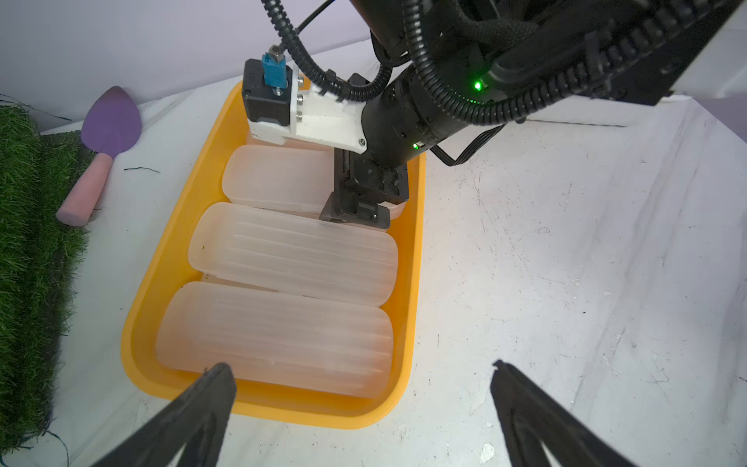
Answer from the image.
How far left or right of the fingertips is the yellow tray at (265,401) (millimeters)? 82 to the left
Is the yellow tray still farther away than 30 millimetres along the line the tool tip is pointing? Yes
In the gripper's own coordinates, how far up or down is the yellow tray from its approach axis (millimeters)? 123 down
